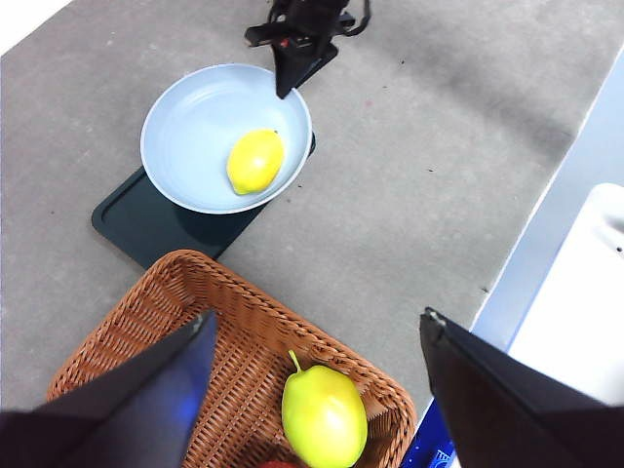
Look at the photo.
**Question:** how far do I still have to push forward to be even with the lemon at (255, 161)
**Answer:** 15.8 in

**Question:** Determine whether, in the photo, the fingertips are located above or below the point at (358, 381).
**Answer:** Above

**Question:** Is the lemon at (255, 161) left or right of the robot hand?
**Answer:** Left

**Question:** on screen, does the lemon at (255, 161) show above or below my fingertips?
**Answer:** Above

